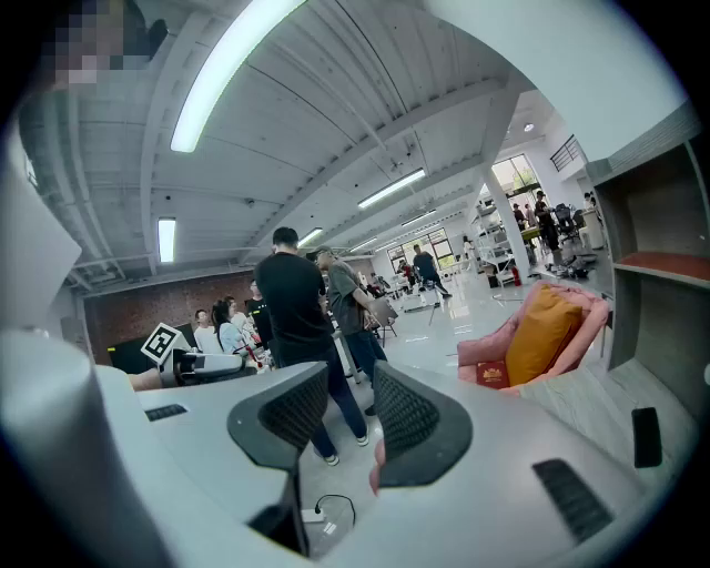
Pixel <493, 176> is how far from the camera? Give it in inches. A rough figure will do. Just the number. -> 105
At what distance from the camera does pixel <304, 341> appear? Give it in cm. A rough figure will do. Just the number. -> 96
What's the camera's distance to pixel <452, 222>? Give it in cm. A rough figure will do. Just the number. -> 481
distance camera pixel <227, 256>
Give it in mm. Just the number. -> 3554
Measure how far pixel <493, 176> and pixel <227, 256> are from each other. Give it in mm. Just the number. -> 6391
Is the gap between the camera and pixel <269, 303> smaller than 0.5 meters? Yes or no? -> No.
